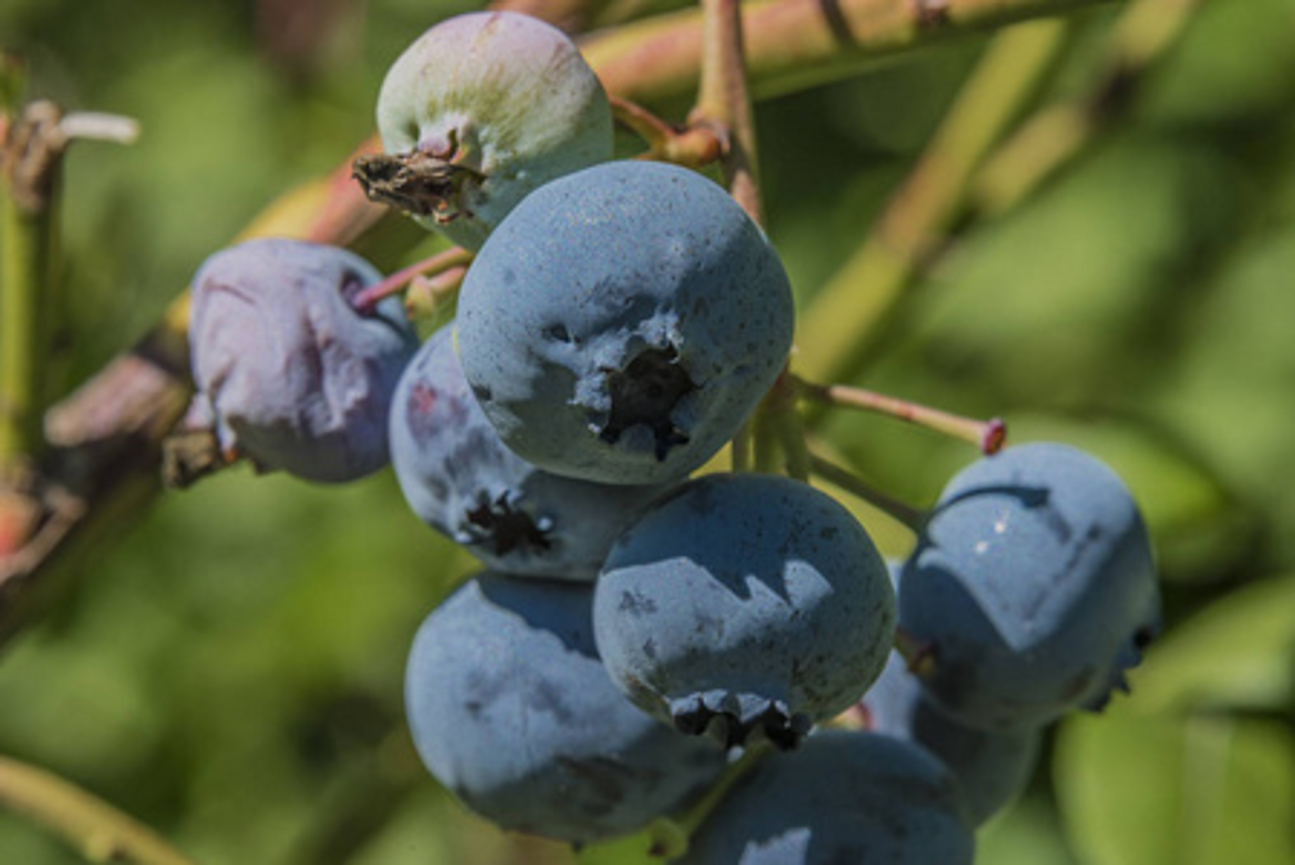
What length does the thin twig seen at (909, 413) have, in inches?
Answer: 0.4 inches
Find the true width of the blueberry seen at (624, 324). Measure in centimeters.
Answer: 1.4 centimeters
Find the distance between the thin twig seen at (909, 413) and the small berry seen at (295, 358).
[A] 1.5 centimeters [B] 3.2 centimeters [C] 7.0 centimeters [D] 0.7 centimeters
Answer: B
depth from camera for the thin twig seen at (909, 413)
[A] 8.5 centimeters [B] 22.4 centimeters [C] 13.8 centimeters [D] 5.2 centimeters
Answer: C
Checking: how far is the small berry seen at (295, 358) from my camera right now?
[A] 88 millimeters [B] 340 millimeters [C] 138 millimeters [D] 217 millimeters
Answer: C
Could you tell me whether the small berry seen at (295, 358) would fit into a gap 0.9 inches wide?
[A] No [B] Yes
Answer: B
